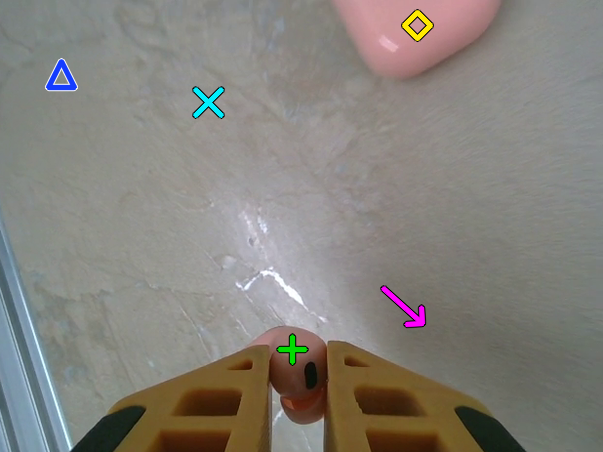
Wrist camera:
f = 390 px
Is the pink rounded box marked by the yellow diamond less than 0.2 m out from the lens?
Yep
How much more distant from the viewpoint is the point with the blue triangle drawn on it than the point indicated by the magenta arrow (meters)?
0.075 m
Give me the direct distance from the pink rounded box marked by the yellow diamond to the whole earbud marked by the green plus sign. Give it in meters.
0.100 m
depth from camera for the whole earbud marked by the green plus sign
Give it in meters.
0.086 m
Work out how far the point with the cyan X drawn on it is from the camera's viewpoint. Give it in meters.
0.167 m
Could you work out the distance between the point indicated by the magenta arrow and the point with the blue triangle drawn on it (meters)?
0.219 m
